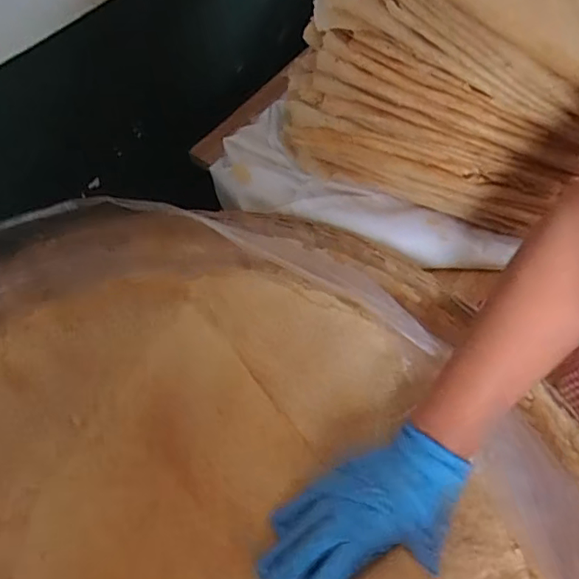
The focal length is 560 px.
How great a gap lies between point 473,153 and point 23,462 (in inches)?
19.39

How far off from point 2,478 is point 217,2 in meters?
0.56

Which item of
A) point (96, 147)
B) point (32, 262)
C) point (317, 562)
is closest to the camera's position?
point (317, 562)

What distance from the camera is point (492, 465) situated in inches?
18.78

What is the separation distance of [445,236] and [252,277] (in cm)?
20.5

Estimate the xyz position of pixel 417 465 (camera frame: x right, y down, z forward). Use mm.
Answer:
(97, 132, 444)

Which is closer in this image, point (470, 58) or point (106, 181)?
point (470, 58)

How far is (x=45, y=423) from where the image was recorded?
1.674 ft

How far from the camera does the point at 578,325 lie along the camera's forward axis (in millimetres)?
418

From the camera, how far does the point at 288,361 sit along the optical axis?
1.787 ft

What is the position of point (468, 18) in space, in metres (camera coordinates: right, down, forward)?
(0.143, -0.215, 0.427)

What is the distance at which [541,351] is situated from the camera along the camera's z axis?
430 mm

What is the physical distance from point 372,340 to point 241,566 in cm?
21.7

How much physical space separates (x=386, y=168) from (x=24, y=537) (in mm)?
456

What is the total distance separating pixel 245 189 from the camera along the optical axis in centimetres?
62.5

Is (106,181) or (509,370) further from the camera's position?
(106,181)

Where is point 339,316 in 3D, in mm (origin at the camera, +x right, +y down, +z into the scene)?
(49, 25, 550)

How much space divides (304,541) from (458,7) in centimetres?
42.9

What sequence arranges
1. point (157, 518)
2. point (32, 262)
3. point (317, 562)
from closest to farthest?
point (317, 562)
point (157, 518)
point (32, 262)

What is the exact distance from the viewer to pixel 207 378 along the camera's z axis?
0.53m

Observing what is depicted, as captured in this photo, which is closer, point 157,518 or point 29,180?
point 157,518

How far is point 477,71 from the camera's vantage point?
0.46 metres

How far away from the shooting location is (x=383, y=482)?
445mm
